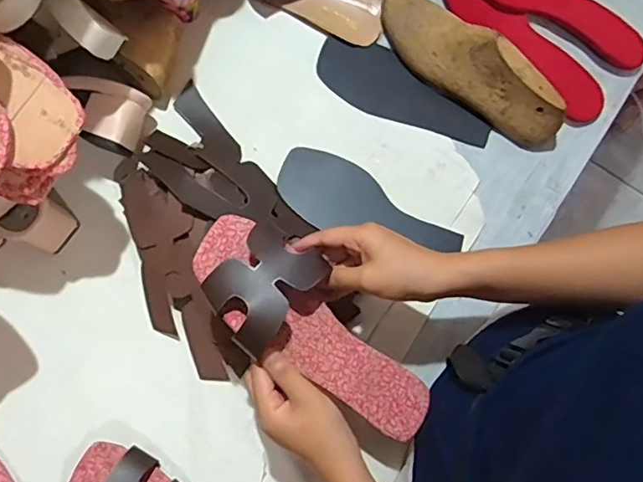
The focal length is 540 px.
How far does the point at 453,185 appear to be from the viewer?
58.2cm

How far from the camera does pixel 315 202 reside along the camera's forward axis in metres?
0.58

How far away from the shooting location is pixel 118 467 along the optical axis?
0.50m

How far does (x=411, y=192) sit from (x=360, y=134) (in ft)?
0.28

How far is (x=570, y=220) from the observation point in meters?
1.39

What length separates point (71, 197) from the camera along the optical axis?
580 mm

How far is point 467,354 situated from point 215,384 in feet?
0.81

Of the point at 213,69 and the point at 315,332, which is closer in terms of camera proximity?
the point at 315,332

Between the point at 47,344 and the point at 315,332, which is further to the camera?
the point at 47,344

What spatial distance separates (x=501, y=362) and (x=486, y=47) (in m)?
0.32

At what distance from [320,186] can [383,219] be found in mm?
77

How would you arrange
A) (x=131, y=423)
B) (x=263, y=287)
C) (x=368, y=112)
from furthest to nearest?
(x=368, y=112), (x=131, y=423), (x=263, y=287)

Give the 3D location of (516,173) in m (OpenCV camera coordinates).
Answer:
(0.214, -0.074, 0.593)

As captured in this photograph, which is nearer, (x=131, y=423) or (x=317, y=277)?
(x=317, y=277)

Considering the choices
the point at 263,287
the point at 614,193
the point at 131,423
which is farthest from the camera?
the point at 614,193

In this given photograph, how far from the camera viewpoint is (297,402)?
0.42 meters

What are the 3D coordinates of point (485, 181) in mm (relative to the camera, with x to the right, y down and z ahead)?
(179, -65, 590)

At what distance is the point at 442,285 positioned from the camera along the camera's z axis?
1.393 ft

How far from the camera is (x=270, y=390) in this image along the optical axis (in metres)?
0.43

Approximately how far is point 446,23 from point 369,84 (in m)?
0.10

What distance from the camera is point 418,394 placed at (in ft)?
1.56

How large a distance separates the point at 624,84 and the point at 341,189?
345mm

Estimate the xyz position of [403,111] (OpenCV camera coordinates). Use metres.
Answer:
(0.092, -0.145, 0.607)
